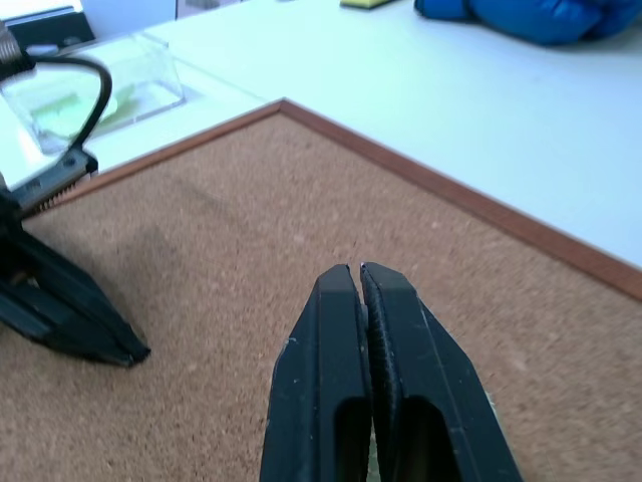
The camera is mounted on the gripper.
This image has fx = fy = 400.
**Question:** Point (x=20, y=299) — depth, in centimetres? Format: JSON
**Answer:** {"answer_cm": 15.6}

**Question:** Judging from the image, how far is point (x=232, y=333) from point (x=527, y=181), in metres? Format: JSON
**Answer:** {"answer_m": 0.201}

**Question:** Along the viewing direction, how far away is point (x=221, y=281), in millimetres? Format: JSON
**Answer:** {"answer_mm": 202}

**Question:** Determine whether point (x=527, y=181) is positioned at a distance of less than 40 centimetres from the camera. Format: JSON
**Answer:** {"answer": true}

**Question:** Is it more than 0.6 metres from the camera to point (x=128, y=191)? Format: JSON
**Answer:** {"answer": false}

